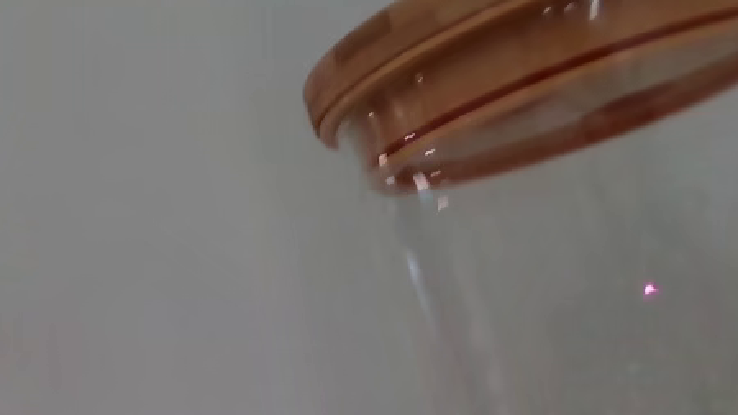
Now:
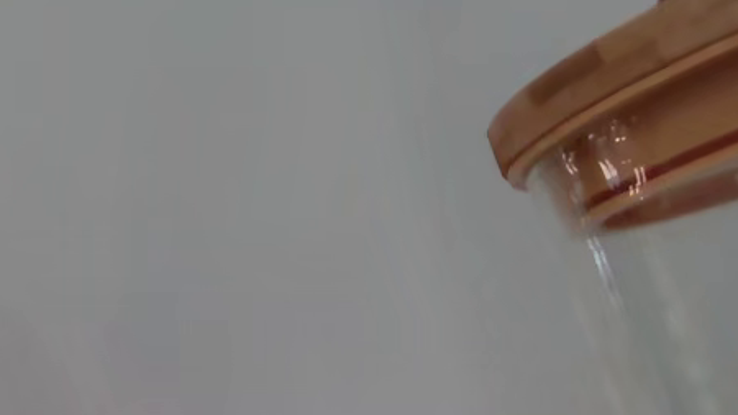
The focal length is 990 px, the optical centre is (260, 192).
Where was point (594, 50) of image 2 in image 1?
[385, 16]
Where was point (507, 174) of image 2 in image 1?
[319, 132]
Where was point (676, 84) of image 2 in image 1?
[452, 47]
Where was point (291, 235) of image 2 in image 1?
[138, 208]
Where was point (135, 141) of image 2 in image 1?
out of view
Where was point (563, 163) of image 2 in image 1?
[363, 119]
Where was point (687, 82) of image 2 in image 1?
[461, 46]
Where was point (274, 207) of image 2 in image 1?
[122, 181]
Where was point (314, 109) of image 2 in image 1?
[162, 86]
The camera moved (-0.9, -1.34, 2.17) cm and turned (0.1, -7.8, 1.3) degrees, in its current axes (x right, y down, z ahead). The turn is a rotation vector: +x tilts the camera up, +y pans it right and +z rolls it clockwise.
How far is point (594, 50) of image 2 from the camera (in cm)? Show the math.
Same point in image 1: (385, 16)
Lens distortion: small
With the camera's turn undone = (385, 16) rotated by (-0.1, 7.8, -1.3) degrees = (521, 9)
Disparity in x = 521 - 594 = -73 px
Pixels from centre = 521 - 260 = 261 px
Depth = (focal length * move right - pixels from centre * move ahead) / disparity = (990 * (-0.9) - 261 * 2.17) / (-73) = (-891 - 566.37) / (-73) = -1457.37 / (-73) = 20.0 cm
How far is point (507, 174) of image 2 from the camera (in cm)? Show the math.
Same point in image 1: (319, 132)
Lens distortion: small
With the camera's turn undone = (319, 132) rotated by (-0.1, 7.8, -1.3) degrees = (455, 130)
Disparity in x = 455 - 507 = -52 px
Pixels from centre = 455 - 260 = 195 px
Depth = (focal length * move right - pixels from centre * move ahead) / disparity = (990 * (-0.9) - 195 * 2.17) / (-52) = (-891 - 423.15) / (-52) = -1314.15 / (-52) = 25.3 cm
